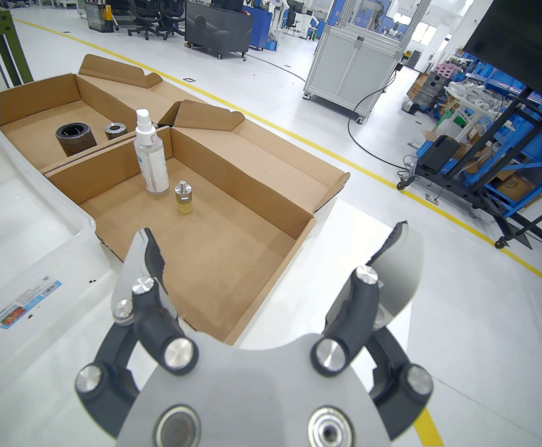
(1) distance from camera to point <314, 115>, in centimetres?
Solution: 241.4
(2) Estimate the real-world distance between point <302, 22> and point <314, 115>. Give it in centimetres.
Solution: 619.6
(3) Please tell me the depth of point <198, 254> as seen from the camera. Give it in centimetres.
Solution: 30.6
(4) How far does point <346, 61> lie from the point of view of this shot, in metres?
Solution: 2.340
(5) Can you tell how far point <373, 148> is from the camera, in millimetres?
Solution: 2173
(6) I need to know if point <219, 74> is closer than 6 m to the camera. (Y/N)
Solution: Y
